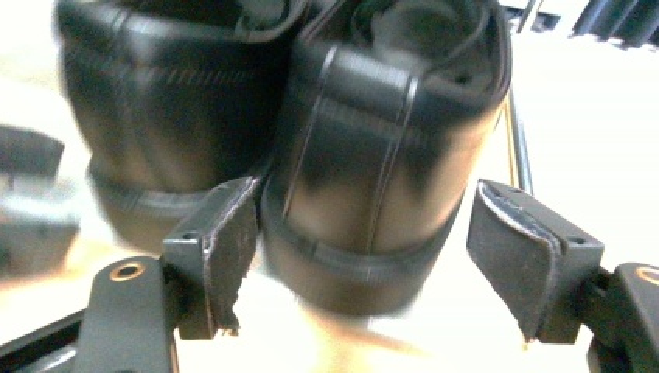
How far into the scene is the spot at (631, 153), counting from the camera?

9.3 inches.

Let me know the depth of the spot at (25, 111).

8.3 inches.

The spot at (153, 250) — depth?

5.5 inches.

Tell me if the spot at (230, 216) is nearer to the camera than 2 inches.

Nope.

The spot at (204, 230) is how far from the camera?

2.8 inches.

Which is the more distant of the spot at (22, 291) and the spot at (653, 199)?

The spot at (653, 199).

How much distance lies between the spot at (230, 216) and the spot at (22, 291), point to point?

5.2 inches.

